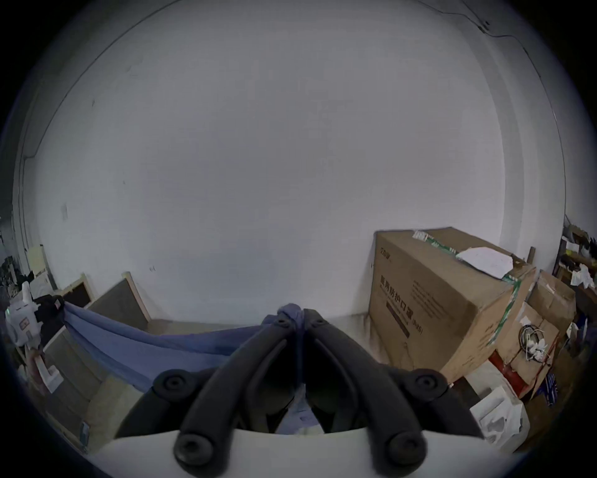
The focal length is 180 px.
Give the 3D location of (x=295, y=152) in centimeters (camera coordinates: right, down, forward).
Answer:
(-1.3, -35.7, 67.0)

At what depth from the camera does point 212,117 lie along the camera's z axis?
0.599 m

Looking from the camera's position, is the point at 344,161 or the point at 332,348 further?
the point at 344,161

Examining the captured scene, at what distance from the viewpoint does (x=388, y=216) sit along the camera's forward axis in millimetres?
768

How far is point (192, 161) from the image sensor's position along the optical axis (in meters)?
0.653

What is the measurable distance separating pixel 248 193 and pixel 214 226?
0.220 meters

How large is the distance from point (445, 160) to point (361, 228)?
2.091 ft

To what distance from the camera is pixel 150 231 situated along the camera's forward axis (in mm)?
730

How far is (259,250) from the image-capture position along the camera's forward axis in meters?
0.791

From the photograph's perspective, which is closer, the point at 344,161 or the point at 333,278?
the point at 344,161

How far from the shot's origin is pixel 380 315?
762mm

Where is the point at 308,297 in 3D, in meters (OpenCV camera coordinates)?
(0.054, 0.297, 0.878)

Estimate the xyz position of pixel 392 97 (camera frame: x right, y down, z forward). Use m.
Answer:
(0.445, -0.672, 0.580)

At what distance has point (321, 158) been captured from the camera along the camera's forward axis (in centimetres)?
68.1

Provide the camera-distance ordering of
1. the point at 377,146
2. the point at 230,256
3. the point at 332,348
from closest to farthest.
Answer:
the point at 332,348
the point at 377,146
the point at 230,256

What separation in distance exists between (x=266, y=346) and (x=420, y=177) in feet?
3.146

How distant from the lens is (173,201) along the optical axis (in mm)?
699

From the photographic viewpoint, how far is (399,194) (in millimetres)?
735

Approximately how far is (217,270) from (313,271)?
1.565 ft

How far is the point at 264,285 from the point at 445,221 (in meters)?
1.071

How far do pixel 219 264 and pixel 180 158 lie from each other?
0.541m

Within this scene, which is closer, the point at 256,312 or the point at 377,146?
the point at 377,146

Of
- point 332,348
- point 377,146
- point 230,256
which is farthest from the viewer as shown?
point 230,256
